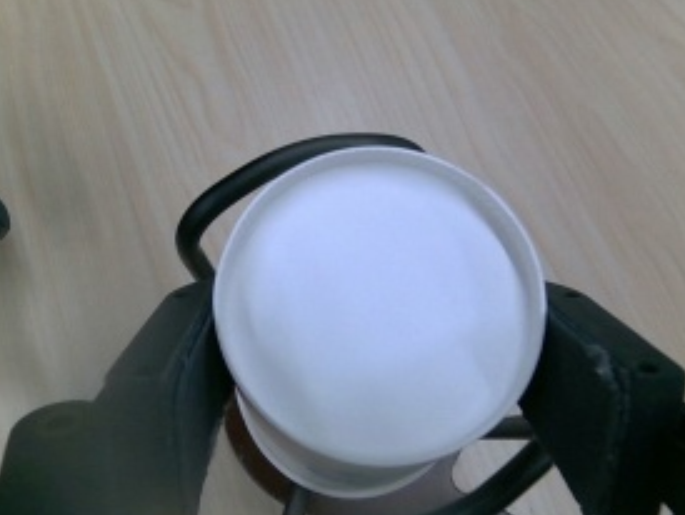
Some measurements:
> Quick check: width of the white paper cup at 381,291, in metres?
Something like 0.050 m.
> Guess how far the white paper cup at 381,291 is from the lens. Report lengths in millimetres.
85 mm from the camera.
